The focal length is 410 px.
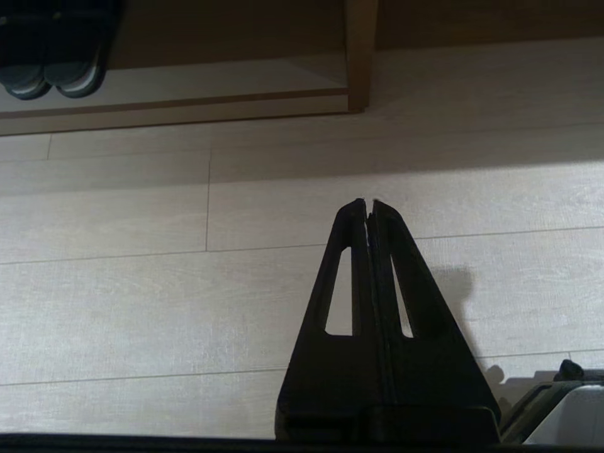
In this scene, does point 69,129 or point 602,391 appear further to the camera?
point 69,129

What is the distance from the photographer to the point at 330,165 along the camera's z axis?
734mm

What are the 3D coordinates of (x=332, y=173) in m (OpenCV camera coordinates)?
(0.056, -0.096, 0.729)

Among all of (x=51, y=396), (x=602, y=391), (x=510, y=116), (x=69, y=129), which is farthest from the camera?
(x=69, y=129)

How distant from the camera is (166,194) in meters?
0.75

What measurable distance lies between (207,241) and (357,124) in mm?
341

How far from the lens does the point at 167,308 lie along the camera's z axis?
68.5 centimetres

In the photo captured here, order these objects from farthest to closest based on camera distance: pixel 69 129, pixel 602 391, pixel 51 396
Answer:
pixel 69 129 → pixel 51 396 → pixel 602 391

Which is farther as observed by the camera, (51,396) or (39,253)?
(39,253)

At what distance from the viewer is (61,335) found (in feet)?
2.26

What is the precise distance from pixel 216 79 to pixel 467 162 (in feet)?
1.52

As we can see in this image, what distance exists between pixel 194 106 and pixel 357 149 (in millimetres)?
297

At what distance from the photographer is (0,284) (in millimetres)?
725

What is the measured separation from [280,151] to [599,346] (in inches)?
24.25

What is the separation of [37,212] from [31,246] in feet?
0.21

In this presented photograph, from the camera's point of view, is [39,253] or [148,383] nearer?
[148,383]

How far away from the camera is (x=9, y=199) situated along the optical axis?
77.5 cm

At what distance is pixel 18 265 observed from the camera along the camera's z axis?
73.4cm

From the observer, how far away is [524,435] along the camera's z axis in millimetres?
366

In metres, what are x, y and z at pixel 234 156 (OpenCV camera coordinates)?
(-0.121, -0.128, 0.758)

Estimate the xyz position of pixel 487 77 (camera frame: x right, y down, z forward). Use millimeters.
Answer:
(355, -284, 754)

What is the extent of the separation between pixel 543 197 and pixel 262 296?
508mm

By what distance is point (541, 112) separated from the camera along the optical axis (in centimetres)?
72.2
